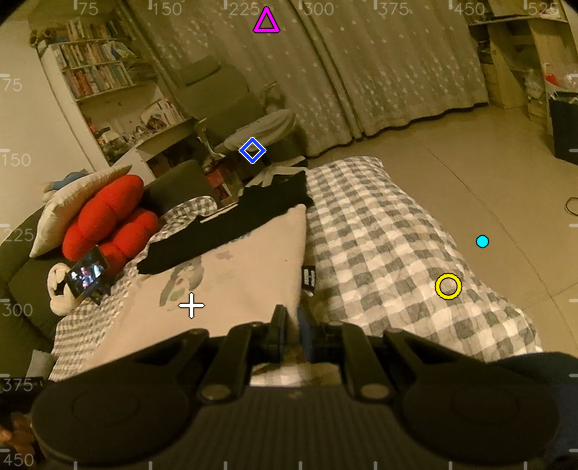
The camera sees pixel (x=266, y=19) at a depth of 143 centimeters.
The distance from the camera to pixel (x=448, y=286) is 22 centimeters.
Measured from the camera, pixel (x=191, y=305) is 33 centimeters away.
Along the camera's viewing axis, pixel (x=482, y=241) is 75 centimeters out.
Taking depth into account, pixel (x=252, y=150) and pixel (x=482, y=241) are 125 centimeters apart.
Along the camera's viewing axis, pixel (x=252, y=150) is 146 centimeters out.
